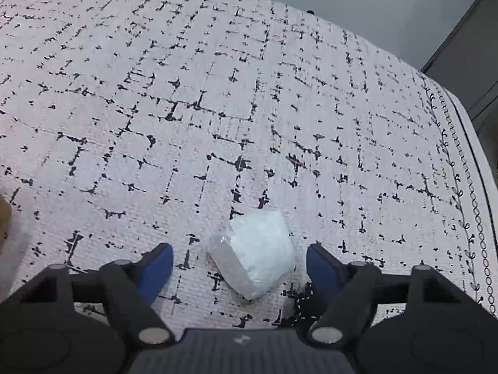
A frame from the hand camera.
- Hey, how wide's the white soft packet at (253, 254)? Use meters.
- 0.044 meters.
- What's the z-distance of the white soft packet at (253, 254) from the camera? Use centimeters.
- 14.5 centimeters.
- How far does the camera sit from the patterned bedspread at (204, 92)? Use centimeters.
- 22.8 centimeters.
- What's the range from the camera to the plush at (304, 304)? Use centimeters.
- 16.3 centimeters.
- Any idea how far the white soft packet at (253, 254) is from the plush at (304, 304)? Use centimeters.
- 5.2 centimeters.
